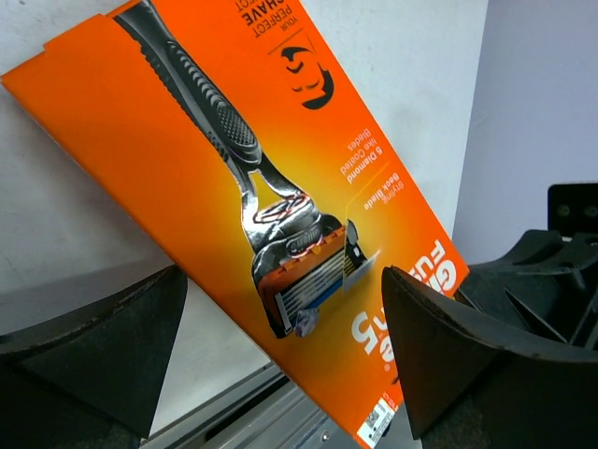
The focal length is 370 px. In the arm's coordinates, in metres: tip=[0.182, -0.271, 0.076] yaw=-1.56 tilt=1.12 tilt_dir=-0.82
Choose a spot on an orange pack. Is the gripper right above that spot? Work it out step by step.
Orange pack: at (215, 114)
Spot straight below the gripper: (284, 270)
Offset right in the image ≈ -0.022 m
Offset up in the image ≈ 0.060 m
Image right, in the arm's axes = (cos(yaw), sin(yaw)) = (cos(-1.56), sin(-1.56)) = (0.011, -1.000)
Image up, in the arm's axes = (-sin(yaw), cos(yaw)) = (1.000, 0.011)
Move = offset right * image right + offset up * image up = -0.022 * (0.011, -1.000) + 0.060 * (1.000, 0.011) = (0.060, 0.023) m
New position = tip + move = (0.182, -0.271) + (0.060, 0.023) = (0.242, -0.248) m
Length of the move = sqrt(0.060^2 + 0.023^2) = 0.064 m
Lined up (within 0.02 m)? 0.064 >= 0.02, so no
